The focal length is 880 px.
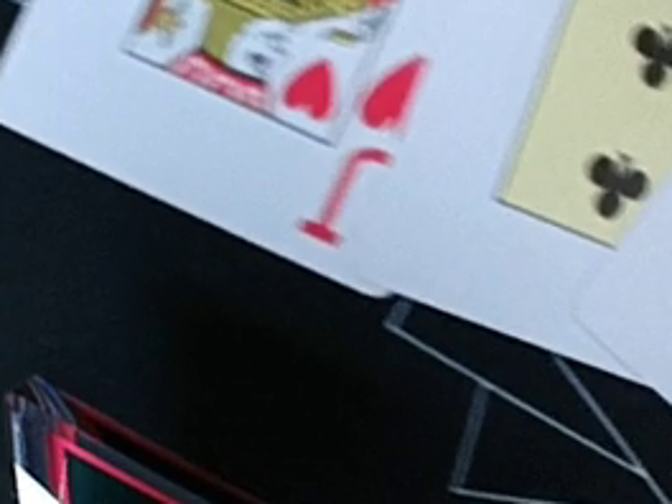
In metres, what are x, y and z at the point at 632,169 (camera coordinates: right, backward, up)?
(0.042, -0.120, 0.011)

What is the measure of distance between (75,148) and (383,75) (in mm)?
44

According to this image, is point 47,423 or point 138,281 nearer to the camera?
point 47,423

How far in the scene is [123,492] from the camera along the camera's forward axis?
0.303ft

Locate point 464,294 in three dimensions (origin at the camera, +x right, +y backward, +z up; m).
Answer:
(0.018, -0.121, -0.006)

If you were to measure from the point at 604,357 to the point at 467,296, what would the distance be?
0.023m

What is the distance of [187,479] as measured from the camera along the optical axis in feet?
0.307

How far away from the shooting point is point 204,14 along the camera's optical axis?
116mm

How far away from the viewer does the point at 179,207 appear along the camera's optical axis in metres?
0.119

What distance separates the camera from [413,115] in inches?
4.65

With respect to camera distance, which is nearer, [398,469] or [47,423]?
[47,423]

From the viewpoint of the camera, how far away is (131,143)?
4.62 inches

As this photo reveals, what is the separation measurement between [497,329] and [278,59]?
0.157ft

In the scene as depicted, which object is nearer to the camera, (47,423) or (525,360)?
(47,423)

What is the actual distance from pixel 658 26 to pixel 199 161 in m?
0.068

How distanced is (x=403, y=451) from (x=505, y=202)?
38mm

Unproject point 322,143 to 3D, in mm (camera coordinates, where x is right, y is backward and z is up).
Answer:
(-2, -118, 15)

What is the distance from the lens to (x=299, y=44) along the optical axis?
117 millimetres

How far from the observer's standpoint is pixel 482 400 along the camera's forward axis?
123 millimetres

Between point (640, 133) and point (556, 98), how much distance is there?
13 millimetres

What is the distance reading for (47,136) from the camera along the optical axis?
11.7cm
